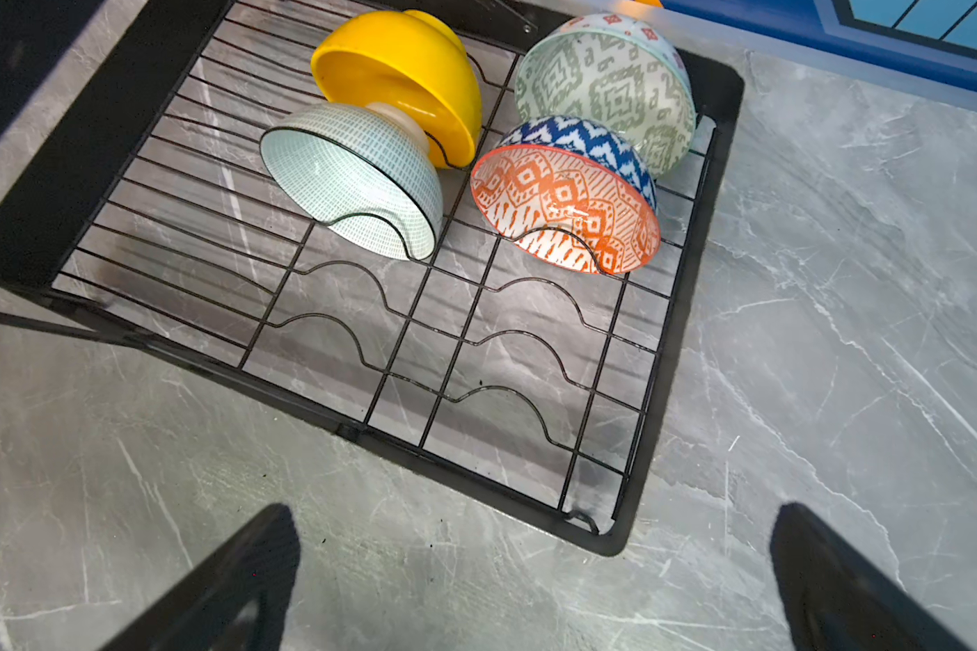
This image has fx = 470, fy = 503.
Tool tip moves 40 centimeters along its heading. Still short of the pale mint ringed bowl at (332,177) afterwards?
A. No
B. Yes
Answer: A
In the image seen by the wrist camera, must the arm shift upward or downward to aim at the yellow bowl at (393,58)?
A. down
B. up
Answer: B
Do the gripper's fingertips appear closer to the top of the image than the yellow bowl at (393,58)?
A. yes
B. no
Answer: B
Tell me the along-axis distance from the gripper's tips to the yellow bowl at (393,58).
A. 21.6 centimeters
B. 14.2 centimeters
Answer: A
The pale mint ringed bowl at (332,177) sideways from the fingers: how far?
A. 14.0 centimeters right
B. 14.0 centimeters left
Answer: B
